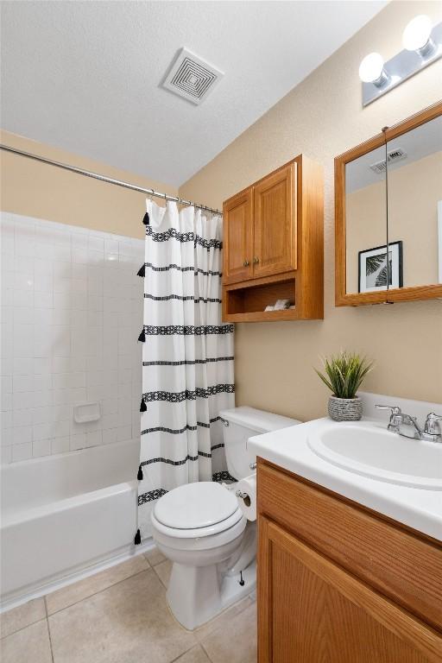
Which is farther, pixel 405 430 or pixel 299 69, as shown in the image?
pixel 299 69

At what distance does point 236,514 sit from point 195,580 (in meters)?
0.32

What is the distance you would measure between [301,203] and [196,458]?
1.42 m

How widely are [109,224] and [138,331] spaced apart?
83 centimetres

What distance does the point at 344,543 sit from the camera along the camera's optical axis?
2.37 ft

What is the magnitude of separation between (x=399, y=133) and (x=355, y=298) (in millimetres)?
577

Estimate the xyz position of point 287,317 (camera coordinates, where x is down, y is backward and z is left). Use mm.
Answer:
(-65, -1408, -303)

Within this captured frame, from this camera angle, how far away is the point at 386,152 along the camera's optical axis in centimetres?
110

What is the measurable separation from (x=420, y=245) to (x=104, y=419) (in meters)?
2.14

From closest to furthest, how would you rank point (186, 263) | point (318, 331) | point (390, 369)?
1. point (390, 369)
2. point (318, 331)
3. point (186, 263)

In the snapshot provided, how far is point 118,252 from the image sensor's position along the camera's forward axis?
2.34m

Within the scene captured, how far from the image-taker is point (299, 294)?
1331 millimetres

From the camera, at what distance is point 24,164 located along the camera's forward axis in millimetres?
1968

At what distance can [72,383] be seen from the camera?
6.91ft

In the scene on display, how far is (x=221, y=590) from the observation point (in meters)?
1.40

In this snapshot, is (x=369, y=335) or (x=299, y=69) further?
(x=299, y=69)

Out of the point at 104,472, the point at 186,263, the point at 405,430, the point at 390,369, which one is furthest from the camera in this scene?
the point at 104,472

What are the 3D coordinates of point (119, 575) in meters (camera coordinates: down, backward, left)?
(1.22, -1.53, 0.51)

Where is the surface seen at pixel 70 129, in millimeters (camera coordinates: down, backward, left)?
(-1233, -1869, 918)

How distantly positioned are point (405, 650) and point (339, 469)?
0.34 meters

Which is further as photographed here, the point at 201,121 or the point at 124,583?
the point at 201,121

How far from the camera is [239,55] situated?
55.0 inches

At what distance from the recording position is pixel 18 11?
1.22 m
